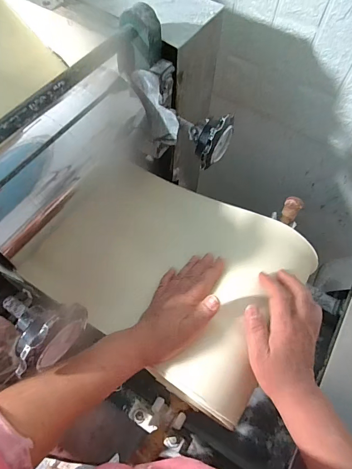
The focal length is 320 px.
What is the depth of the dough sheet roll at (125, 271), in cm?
45.8
